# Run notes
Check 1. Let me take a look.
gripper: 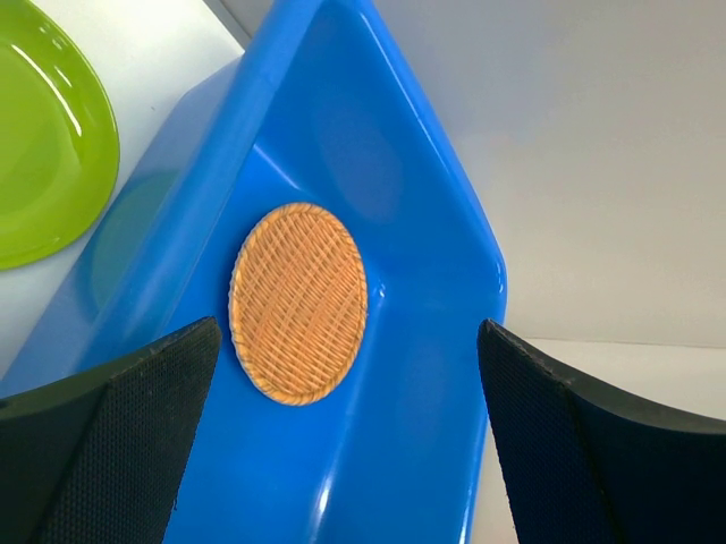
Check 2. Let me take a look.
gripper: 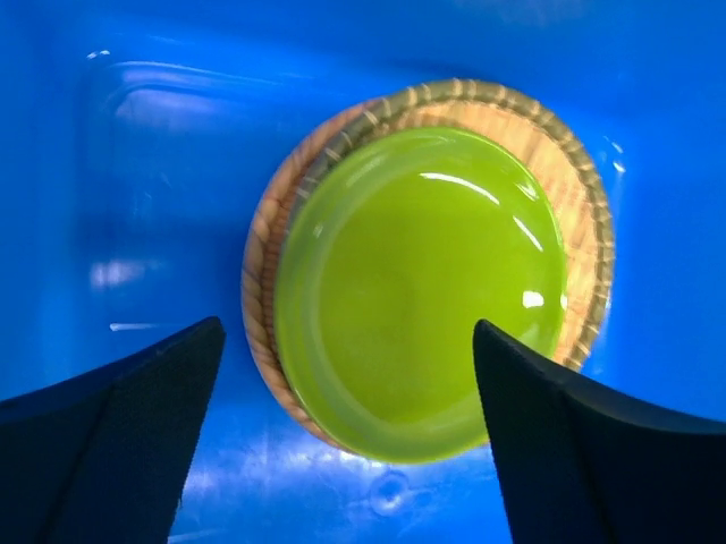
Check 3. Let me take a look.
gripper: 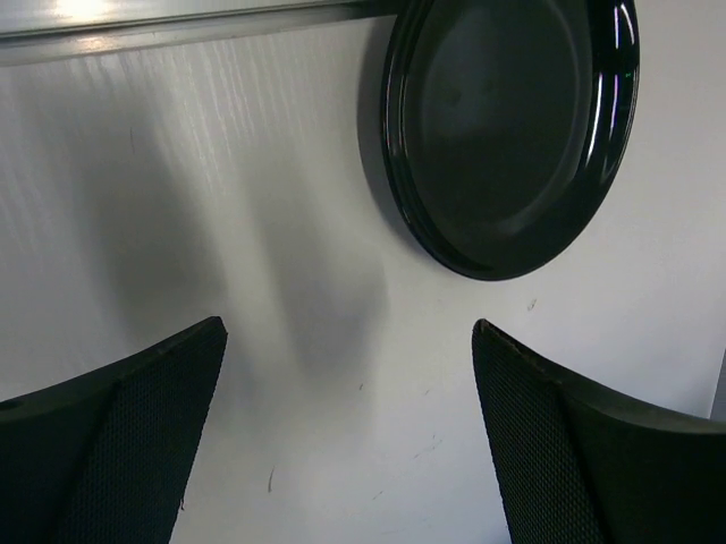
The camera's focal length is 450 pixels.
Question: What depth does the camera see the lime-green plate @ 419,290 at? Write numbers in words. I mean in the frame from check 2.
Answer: one hundred ninety-seven millimetres

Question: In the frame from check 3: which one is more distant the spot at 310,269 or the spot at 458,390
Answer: the spot at 458,390

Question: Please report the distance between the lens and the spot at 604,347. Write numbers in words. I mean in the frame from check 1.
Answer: eight hundred five millimetres

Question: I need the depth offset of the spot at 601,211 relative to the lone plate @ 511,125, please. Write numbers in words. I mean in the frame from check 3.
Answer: sixty-four millimetres

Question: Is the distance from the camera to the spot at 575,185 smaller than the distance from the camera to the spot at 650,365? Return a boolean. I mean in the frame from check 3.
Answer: true

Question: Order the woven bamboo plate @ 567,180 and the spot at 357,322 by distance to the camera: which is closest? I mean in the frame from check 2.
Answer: the spot at 357,322

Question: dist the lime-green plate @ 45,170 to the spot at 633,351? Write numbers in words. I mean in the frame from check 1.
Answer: eight hundred sixty-three millimetres

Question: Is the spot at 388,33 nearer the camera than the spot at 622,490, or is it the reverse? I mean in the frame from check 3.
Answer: the spot at 622,490

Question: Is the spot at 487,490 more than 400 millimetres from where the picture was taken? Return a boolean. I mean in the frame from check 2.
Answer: false

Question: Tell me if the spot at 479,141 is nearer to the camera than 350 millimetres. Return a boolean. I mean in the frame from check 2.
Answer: true

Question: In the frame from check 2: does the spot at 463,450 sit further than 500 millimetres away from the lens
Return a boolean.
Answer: false

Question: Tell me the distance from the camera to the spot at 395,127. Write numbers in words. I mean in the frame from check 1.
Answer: three hundred thirty-three millimetres

